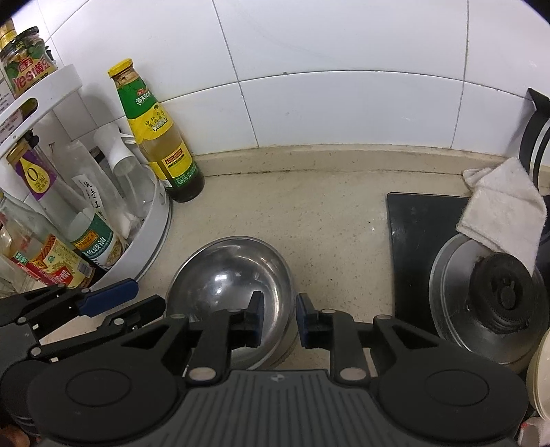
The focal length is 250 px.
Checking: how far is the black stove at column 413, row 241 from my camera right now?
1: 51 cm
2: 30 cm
2: 30 cm
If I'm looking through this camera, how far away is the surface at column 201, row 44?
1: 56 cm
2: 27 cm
2: 27 cm
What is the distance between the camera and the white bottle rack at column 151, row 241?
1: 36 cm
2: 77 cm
1: 36 cm
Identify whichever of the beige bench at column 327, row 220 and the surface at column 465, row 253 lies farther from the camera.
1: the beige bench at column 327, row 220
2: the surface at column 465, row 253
1: the beige bench at column 327, row 220
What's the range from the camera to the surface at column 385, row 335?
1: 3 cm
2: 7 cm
2: 7 cm
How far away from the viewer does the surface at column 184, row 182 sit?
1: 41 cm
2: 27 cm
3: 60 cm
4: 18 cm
1: 41 cm
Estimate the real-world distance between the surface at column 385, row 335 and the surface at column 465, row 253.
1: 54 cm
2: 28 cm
2: 28 cm
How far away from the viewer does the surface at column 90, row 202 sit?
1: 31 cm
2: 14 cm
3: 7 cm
1: 31 cm
